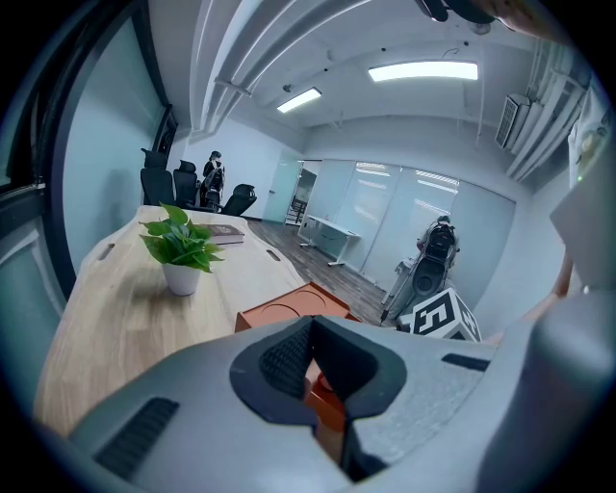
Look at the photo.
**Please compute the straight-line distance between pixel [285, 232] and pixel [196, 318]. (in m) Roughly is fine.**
4.0 metres

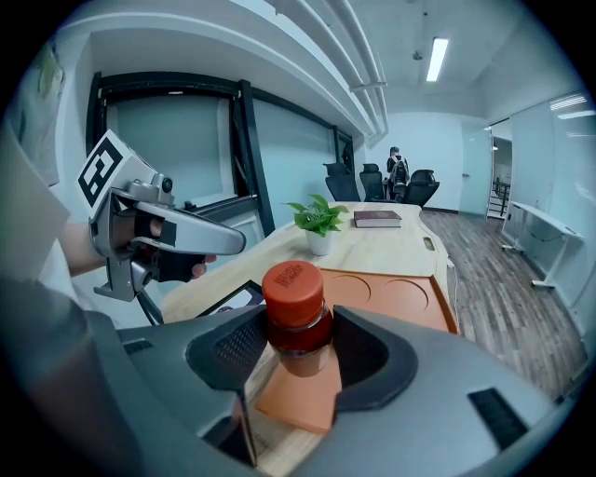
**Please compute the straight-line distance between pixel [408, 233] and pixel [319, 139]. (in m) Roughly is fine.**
1.8 metres

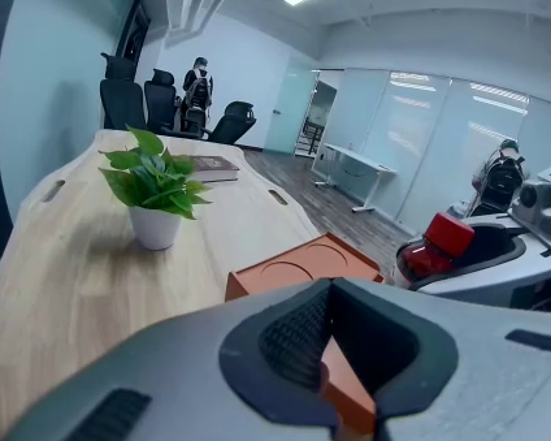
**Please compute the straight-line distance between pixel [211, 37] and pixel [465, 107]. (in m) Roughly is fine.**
4.4 metres

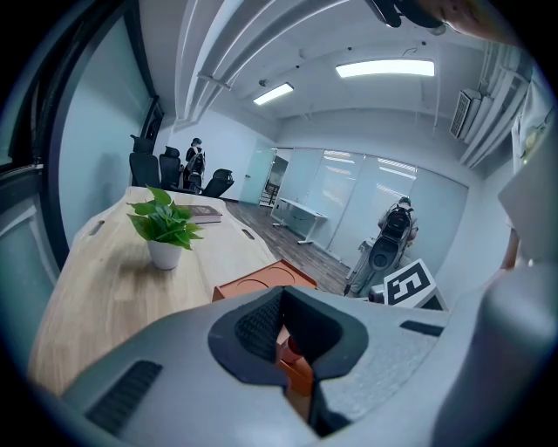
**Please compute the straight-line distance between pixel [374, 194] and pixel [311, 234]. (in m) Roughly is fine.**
1.7 metres

